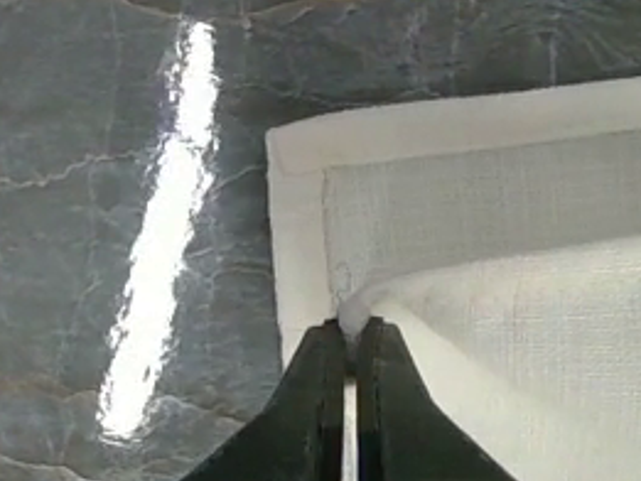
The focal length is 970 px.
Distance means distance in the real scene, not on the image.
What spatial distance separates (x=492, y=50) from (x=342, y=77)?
27 millimetres

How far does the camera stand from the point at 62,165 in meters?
0.178

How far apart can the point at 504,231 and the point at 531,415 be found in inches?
1.54

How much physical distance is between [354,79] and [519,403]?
7.2 centimetres

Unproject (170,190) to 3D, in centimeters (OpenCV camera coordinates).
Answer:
(-2.8, -0.9, 17.9)

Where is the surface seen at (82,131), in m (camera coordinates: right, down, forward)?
(-0.043, -0.020, 0.175)

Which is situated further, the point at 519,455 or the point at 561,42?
the point at 519,455

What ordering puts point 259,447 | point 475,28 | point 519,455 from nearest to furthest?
1. point 259,447
2. point 475,28
3. point 519,455

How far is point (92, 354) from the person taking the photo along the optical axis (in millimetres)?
192

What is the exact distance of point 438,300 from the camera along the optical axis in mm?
183

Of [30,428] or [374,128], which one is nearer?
[374,128]

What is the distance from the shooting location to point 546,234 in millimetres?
180

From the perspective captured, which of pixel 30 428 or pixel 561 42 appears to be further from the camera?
pixel 30 428

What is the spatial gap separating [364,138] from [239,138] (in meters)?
0.023

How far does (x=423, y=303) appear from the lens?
0.183 metres

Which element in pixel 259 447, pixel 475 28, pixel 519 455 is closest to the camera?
pixel 259 447

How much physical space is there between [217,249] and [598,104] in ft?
0.248

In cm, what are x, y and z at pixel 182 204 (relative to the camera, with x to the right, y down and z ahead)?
(-2.5, -0.7, 18.1)

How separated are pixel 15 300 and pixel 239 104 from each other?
5.9 centimetres

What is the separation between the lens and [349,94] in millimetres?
173

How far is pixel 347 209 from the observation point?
0.179 metres

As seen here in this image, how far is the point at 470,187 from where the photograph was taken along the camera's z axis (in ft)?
0.582

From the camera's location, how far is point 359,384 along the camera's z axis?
11.9 cm
